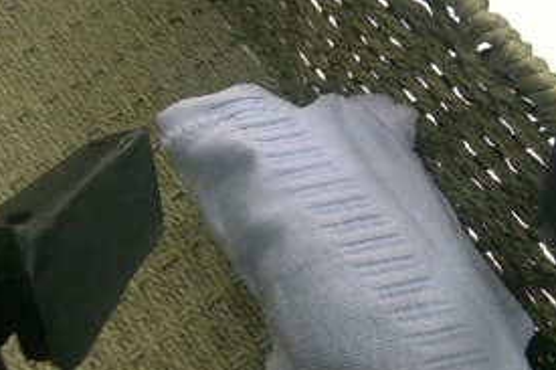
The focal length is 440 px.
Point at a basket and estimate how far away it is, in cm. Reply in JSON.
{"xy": [53, 41], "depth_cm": 21.0}
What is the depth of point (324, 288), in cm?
11.2
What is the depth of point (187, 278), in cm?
18.7
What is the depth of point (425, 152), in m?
0.148
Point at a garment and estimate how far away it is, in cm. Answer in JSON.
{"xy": [401, 328], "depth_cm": 10.4}
